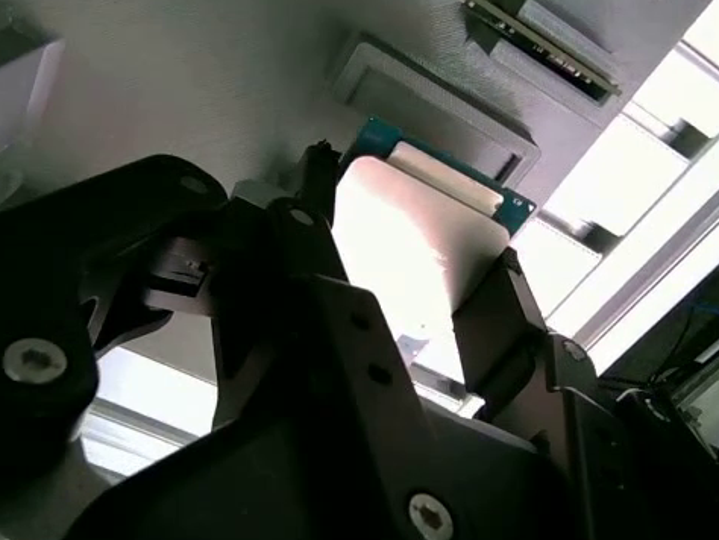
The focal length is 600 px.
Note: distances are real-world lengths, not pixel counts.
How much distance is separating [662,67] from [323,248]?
12.3 cm

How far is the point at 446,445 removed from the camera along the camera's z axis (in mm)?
84

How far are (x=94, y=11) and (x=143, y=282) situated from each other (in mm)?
89

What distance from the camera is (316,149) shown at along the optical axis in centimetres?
14.6

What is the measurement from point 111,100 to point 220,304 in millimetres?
88

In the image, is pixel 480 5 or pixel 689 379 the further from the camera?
pixel 689 379

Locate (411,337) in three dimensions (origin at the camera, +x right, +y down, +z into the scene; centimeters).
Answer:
(1.4, 1.8, 15.6)

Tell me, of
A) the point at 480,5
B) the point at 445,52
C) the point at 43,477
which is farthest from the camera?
the point at 445,52

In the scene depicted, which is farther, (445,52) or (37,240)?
(445,52)

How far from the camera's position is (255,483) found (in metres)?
0.067

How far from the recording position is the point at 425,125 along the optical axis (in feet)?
0.526

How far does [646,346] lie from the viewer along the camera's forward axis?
4.205ft

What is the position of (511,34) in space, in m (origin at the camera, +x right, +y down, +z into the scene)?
(0.035, -0.055, 0.139)

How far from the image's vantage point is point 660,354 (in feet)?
4.216

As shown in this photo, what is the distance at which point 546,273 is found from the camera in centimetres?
20.6

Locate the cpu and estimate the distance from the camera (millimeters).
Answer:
(420, 254), 145 millimeters

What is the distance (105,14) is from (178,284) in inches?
3.49

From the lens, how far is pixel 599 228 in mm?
197

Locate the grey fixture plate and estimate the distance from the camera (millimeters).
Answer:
(176, 44), 158 millimeters
